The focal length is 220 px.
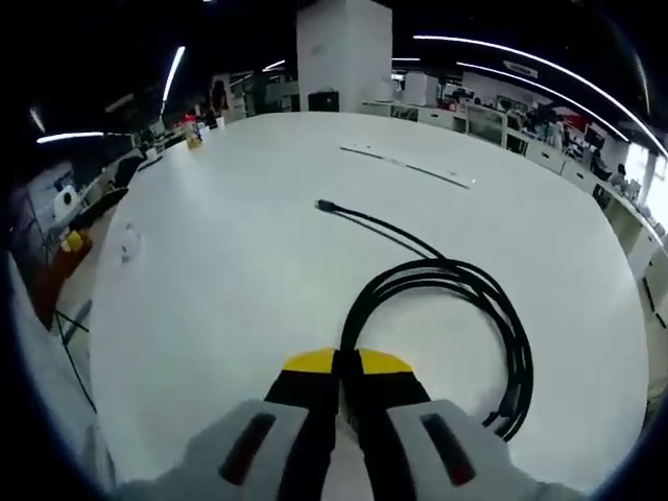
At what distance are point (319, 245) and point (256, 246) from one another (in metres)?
0.07

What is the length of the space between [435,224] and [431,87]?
2.52 meters

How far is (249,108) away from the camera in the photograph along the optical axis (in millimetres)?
4307

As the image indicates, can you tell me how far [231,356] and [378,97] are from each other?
3.03 meters

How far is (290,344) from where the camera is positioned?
0.463 ft

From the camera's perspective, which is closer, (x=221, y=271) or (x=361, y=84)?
(x=221, y=271)

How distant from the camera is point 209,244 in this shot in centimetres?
22.6

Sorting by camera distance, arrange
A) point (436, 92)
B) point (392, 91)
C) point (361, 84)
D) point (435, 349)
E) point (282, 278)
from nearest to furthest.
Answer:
point (435, 349) < point (282, 278) < point (436, 92) < point (392, 91) < point (361, 84)

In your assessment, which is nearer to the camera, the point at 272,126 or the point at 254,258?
the point at 254,258

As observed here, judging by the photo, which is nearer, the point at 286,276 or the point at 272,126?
the point at 286,276

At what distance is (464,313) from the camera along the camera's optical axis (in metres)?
0.15

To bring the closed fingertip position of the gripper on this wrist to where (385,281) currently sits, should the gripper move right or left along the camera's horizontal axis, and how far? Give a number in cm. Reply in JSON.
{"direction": "right", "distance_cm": 2.2}

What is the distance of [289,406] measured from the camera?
59mm

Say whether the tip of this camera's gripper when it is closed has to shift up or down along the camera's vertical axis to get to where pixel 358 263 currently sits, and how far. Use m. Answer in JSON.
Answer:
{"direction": "up", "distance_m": 0.048}

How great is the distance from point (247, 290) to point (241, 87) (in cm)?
639.2

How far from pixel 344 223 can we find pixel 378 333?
0.13m

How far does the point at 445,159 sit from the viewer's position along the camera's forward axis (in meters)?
0.43

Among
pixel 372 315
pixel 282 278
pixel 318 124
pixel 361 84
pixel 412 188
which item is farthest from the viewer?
pixel 361 84

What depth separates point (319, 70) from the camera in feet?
7.62

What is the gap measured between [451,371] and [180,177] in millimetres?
686

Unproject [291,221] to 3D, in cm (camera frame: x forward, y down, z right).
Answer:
(25.1, -4.0, -6.3)

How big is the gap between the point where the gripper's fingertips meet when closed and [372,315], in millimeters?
33

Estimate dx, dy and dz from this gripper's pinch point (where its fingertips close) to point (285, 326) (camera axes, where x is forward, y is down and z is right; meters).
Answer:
(0.024, -0.004, -0.056)

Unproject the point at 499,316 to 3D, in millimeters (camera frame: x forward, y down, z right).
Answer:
(140, 49, 123)

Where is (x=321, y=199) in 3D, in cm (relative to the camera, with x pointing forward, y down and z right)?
(28.4, -7.4, -3.1)

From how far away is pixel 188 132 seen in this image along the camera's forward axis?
2.341 feet

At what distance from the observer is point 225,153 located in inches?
21.70
